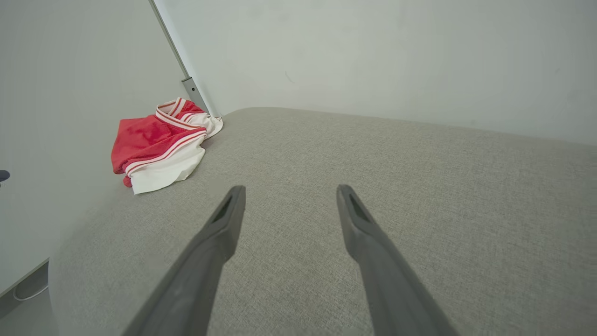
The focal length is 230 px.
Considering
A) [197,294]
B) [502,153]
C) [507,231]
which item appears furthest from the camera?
[502,153]

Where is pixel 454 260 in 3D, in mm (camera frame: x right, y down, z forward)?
(108, 65, 154)

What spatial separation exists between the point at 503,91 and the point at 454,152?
8.73 inches

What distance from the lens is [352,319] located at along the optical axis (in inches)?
5.65

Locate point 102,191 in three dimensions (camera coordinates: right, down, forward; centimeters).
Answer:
(-66.8, 8.5, 75.8)

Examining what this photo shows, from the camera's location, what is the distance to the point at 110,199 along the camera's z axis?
364 millimetres

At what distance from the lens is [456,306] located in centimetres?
13.4

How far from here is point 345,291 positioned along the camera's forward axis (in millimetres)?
157

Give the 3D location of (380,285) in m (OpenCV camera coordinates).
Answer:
(0.024, 0.034, 0.064)

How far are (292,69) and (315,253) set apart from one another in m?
0.529

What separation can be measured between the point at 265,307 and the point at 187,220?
0.146 meters

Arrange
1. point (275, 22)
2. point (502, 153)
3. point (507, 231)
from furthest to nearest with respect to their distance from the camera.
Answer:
point (275, 22), point (502, 153), point (507, 231)

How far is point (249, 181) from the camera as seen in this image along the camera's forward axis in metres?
0.280

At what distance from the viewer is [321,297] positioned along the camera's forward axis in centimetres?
15.8

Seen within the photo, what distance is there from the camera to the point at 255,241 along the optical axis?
0.209 m

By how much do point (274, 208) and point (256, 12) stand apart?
54.9cm

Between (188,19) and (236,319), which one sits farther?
(188,19)

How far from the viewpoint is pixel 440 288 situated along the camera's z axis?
5.64 inches

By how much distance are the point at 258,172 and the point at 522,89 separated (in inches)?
16.62

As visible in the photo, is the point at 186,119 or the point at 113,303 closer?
the point at 113,303

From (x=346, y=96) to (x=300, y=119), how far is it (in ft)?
0.639

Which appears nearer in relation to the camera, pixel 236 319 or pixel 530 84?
pixel 236 319

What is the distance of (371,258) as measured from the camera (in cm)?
7.1
